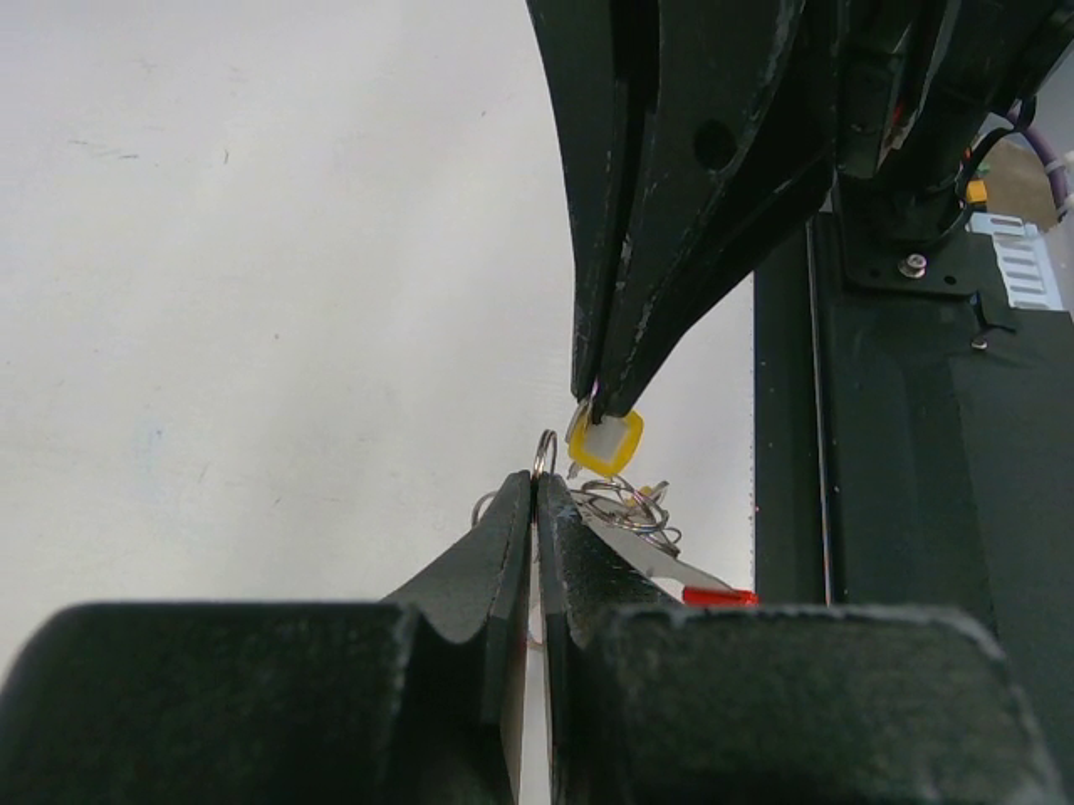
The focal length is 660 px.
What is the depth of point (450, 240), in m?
0.396
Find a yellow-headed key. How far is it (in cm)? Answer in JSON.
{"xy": [604, 443], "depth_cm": 18.3}
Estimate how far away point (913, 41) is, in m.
0.122
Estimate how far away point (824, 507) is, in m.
0.314
